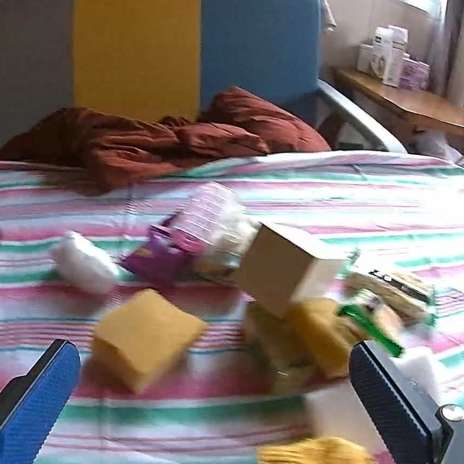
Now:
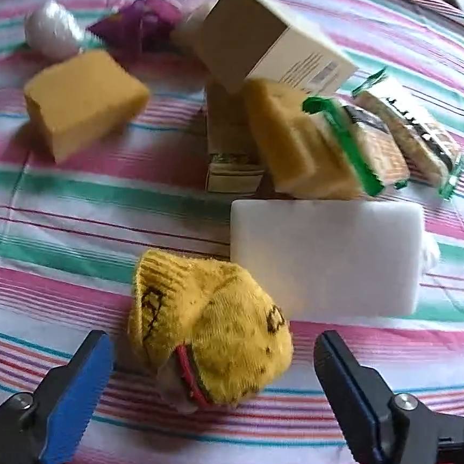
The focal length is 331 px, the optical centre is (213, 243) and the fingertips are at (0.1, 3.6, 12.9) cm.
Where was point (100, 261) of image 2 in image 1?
out of view
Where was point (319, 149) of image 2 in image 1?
[351, 338]
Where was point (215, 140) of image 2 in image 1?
[277, 355]
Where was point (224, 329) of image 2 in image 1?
out of view
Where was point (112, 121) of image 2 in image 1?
[180, 353]
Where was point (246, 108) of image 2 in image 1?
[294, 326]
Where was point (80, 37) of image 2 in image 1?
[117, 272]
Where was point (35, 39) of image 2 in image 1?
[73, 275]
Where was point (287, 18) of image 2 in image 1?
[312, 250]
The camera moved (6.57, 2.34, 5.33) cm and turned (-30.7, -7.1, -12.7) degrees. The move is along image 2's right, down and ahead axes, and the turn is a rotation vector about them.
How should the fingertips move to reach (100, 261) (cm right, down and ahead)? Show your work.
Match in image 1: out of view, so can't triangulate
Estimated depth ≈ 17.6 cm
Right of the camera ≈ -6.3 cm
Down from the camera ≈ 0.9 cm
From the fingertips = (right, down, depth) − fingertips = (-6.3, 0.9, 17.6) − (0.1, 3.6, 12.9) = (-6.4, -2.7, 4.7) cm
Between the fingers? no
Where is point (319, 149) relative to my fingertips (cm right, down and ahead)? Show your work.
Match in image 1: (351, 338)
Lens distortion: too large to triangulate
Estimated depth ≈ 14.6 cm
Right of the camera ≈ 5.0 cm
Down from the camera ≈ -4.5 cm
From the fingertips = (right, down, depth) − fingertips = (5.0, -4.5, 14.6) − (0.1, 3.6, 12.9) = (4.9, -8.1, 1.7) cm
Between the fingers? no
